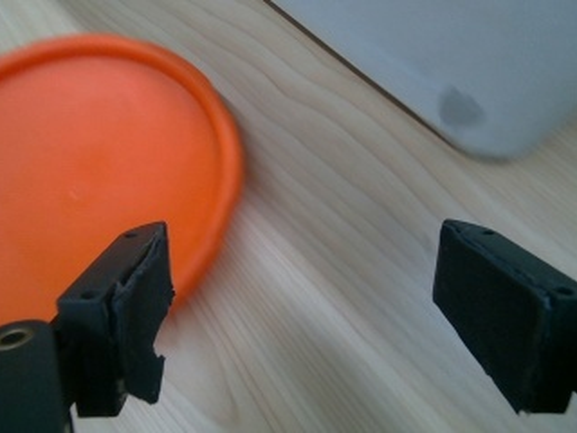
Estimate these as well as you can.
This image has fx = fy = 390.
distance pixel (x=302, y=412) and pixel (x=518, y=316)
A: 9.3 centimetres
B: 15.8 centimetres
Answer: A
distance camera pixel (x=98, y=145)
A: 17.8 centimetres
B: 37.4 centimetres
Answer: A
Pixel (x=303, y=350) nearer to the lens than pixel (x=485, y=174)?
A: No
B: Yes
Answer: B
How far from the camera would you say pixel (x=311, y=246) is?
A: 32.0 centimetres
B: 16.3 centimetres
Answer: B
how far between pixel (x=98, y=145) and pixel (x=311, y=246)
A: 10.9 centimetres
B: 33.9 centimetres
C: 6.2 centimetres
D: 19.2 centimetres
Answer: A
